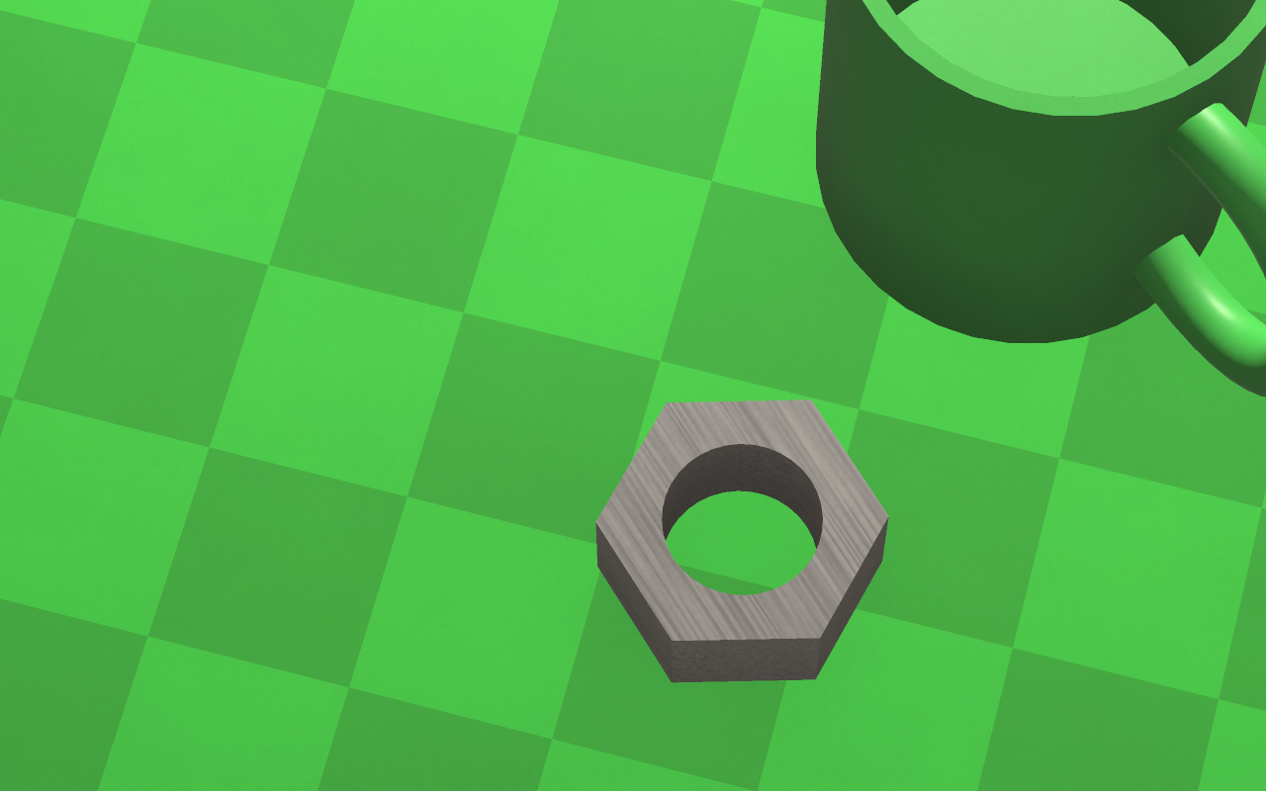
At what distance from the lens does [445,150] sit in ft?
2.285

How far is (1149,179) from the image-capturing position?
63.2cm

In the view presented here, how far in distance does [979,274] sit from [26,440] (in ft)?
0.500

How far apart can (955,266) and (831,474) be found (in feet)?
0.126

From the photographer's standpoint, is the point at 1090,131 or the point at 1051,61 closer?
the point at 1090,131

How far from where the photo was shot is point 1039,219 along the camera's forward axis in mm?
639

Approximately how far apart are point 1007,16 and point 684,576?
0.117m

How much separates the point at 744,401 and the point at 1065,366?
0.188ft

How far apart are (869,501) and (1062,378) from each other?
0.156 feet

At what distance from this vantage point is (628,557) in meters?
0.648

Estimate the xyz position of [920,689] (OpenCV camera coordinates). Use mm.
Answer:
(44, 45, 662)

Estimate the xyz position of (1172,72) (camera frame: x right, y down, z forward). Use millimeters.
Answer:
(87, -52, 696)

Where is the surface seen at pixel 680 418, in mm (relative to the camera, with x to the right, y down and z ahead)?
(7, 4, 657)

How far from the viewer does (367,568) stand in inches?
26.37

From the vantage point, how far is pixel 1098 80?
696mm

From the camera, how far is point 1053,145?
61.5 centimetres

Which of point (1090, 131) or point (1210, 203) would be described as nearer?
point (1090, 131)

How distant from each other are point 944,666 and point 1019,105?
10.1 centimetres

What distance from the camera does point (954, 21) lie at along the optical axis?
2.297 feet

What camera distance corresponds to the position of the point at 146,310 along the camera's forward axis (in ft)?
2.251
